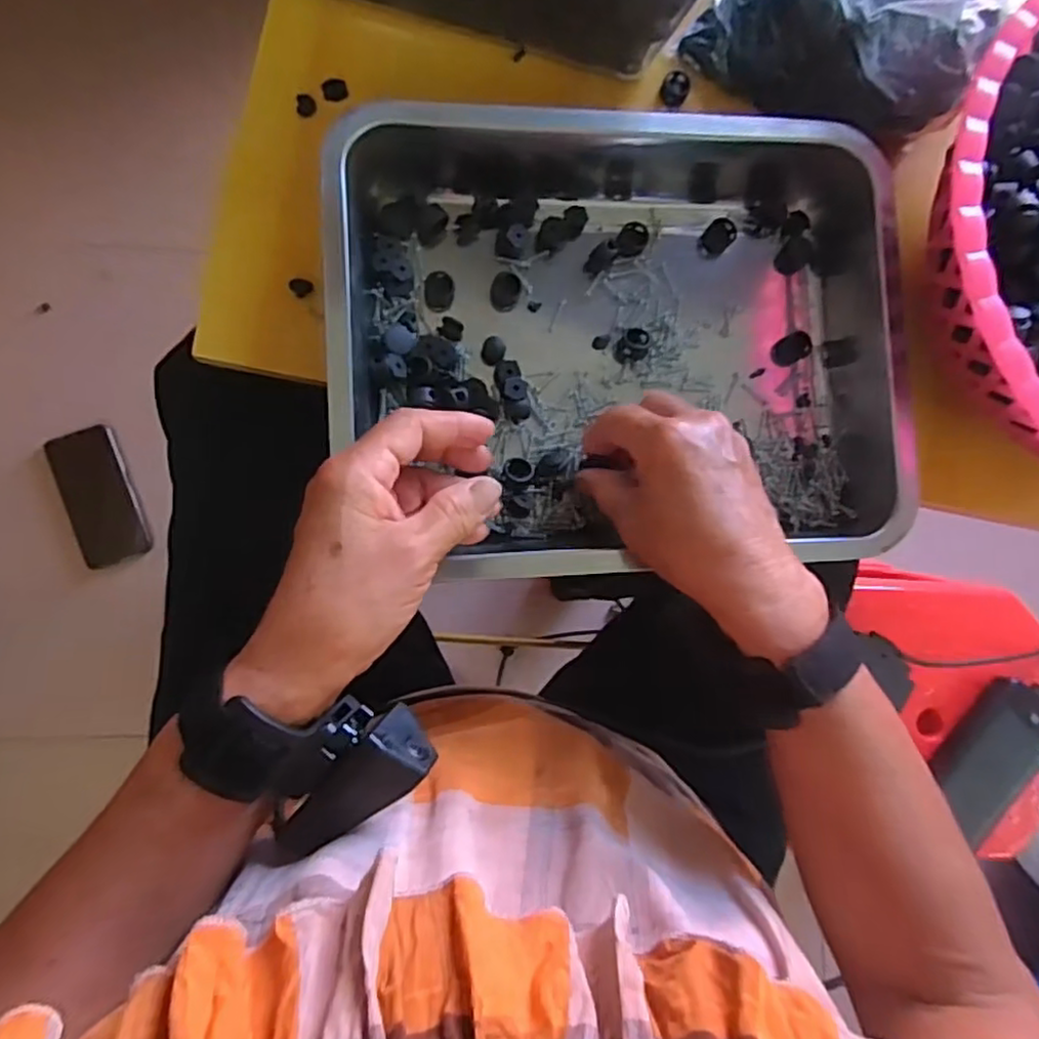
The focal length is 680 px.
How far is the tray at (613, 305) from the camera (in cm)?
38.3
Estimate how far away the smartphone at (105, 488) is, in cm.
80.6
